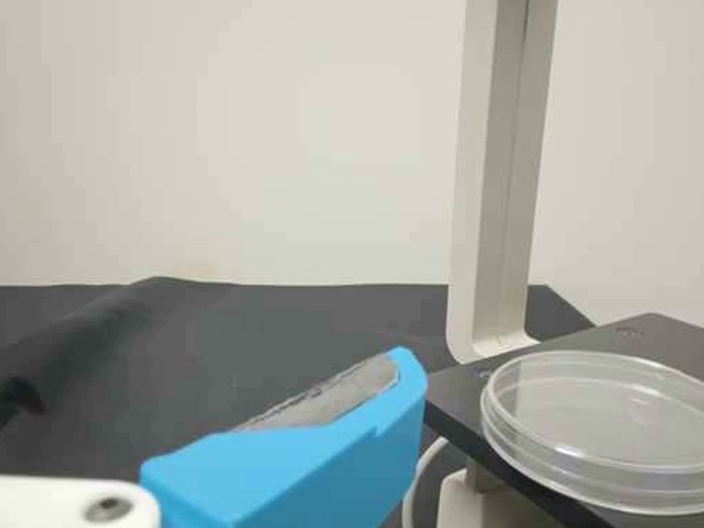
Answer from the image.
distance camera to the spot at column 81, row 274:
78.9 centimetres.
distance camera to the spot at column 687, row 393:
22.7 centimetres.
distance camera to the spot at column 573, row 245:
79.9 centimetres.
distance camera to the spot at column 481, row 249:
30.5 centimetres.
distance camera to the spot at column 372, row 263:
78.3 centimetres.
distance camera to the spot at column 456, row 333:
31.7 centimetres.
